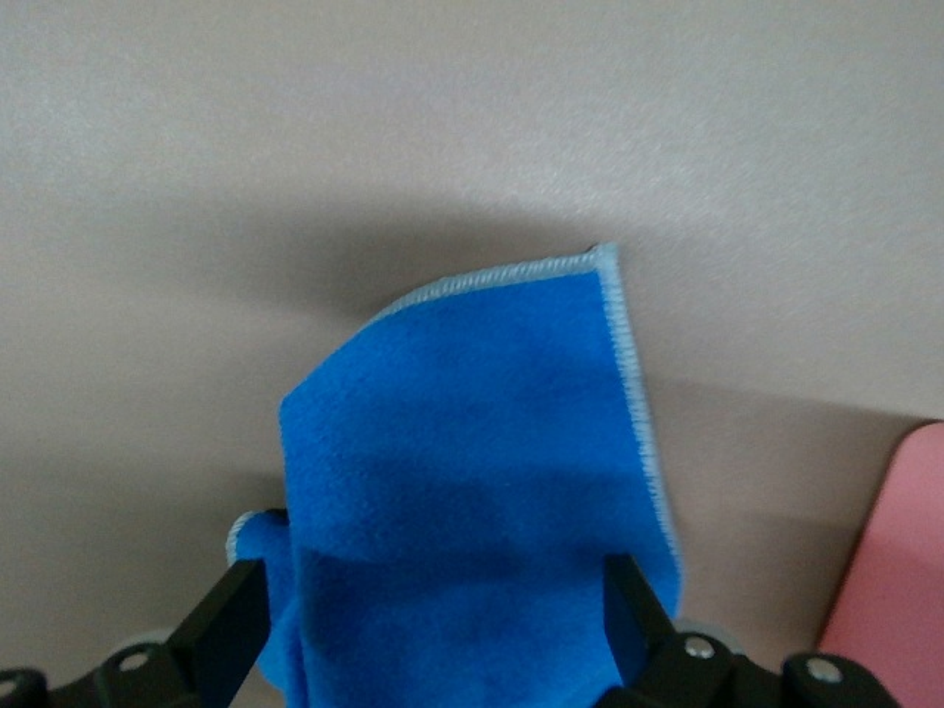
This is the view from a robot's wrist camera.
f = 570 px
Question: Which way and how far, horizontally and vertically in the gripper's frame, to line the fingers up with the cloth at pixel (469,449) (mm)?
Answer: It's 9 mm right and 32 mm up in the gripper's frame.

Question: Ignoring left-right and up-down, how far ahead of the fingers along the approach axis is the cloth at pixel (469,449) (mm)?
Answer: The cloth at pixel (469,449): 5 mm.

